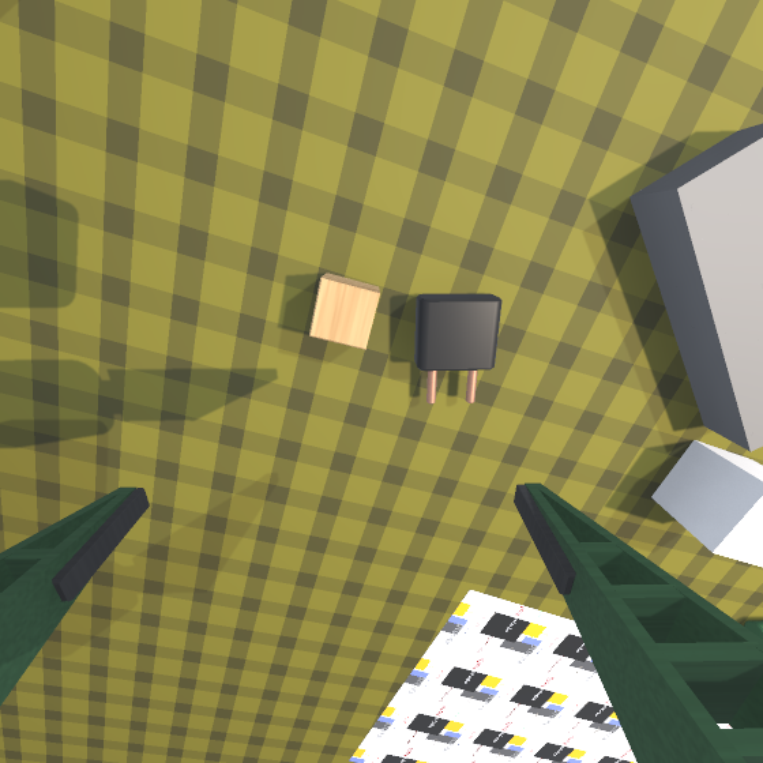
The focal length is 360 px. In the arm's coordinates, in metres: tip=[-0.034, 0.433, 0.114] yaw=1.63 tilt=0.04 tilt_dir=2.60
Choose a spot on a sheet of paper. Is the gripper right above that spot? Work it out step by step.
Sheet of paper: pixel (500, 695)
Spot straight below the gripper: (352, 355)
Gap right in the image ≈ 0.104 m
Gap up in the image ≈ -0.271 m
Image right, in the arm's axes = (cos(yaw), sin(yaw)) = (cos(1.63), sin(1.63)) = (-0.059, 0.998)
Image up, in the arm's axes = (-sin(yaw), cos(yaw)) = (-0.998, -0.059)
Move = gap right * image right + gap up * image up = 0.104 * (-0.059, 0.998) + (-0.271) * (-0.998, -0.059) = (0.264, 0.120) m
New position = tip + move = (-0.034, 0.433) + (0.264, 0.120) = (0.230, 0.553) m
Length of the move = sqrt(0.264^2 + 0.120^2) = 0.290 m
Lined up (within 0.02 m)? 0.290 >= 0.02, so no
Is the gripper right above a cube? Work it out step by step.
Cube: pixel (344, 311)
Spot straight below the gripper: (352, 355)
Gap right in the image ≈ -0.002 m
Gap up in the image ≈ 0.025 m
Image right, in the arm's axes = (cos(yaw), sin(yaw)) = (cos(1.63), sin(1.63)) = (-0.059, 0.998)
Image up, in the arm's axes = (-sin(yaw), cos(yaw)) = (-0.998, -0.059)
Move = gap right * image right + gap up * image up = -0.002 * (-0.059, 0.998) + 0.025 * (-0.998, -0.059) = (-0.025, -0.003) m
New position = tip + move = (-0.034, 0.433) + (-0.025, -0.003) = (-0.059, 0.430) m
Length of the move = sqrt((-0.025)^2 + (-0.003)^2) = 0.025 m
Lined up (within 0.02 m)? 0.025 >= 0.02, so no
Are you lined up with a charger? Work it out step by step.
Charger: pixel (457, 335)
Spot straight below the gripper: (352, 355)
Gap right in the image ≈ 0.045 m
Gap up in the image ≈ 0.013 m
Image right, in the arm's axes = (cos(yaw), sin(yaw)) = (cos(1.63), sin(1.63)) = (-0.059, 0.998)
Image up, in the arm's axes = (-sin(yaw), cos(yaw)) = (-0.998, -0.059)
Move = gap right * image right + gap up * image up = 0.045 * (-0.059, 0.998) + 0.013 * (-0.998, -0.059) = (-0.016, 0.044) m
New position = tip + move = (-0.034, 0.433) + (-0.016, 0.044) = (-0.050, 0.477) m
Length of the move = sqrt((-0.016)^2 + 0.044^2) = 0.047 m
Lined up (within 0.02 m)? 0.047 >= 0.02, so no
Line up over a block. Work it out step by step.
Block: pixel (714, 277)
Spot straight below the gripper: (352, 355)
Gap right in the image ≈ 0.143 m
Gap up in the image ≈ 0.039 m
Image right, in the arm's axes = (cos(yaw), sin(yaw)) = (cos(1.63), sin(1.63)) = (-0.059, 0.998)
Image up, in the arm's axes = (-sin(yaw), cos(yaw)) = (-0.998, -0.059)
Move = gap right * image right + gap up * image up = 0.143 * (-0.059, 0.998) + 0.039 * (-0.998, -0.059) = (-0.047, 0.140) m
New position = tip + move = (-0.034, 0.433) + (-0.047, 0.140) = (-0.081, 0.573) m
Length of the move = sqrt((-0.047)^2 + 0.140^2) = 0.148 m
Lined up already (within 0.02 m)? 0.148 >= 0.02, so no
